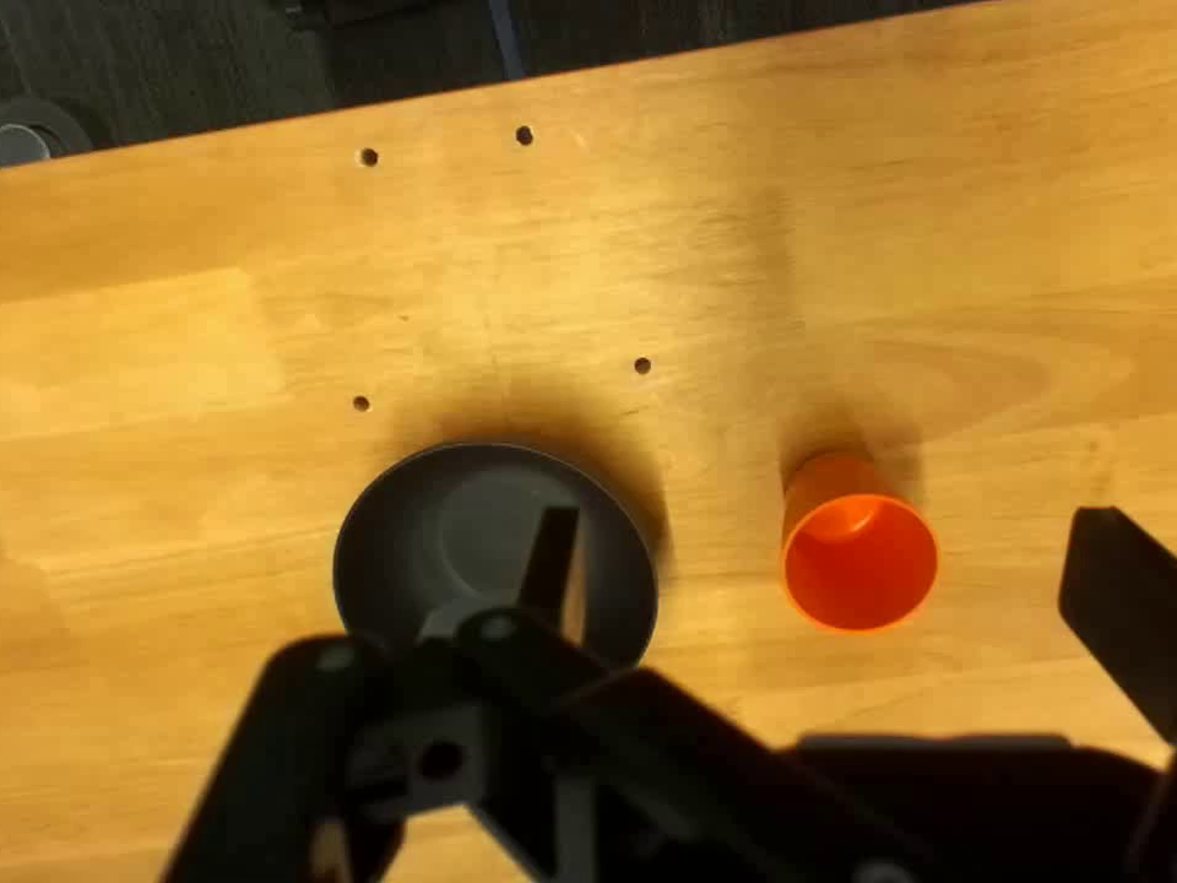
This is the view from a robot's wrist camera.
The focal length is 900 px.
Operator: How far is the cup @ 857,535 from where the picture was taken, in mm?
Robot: 519 mm
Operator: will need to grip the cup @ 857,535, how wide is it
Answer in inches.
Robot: 3.6 in
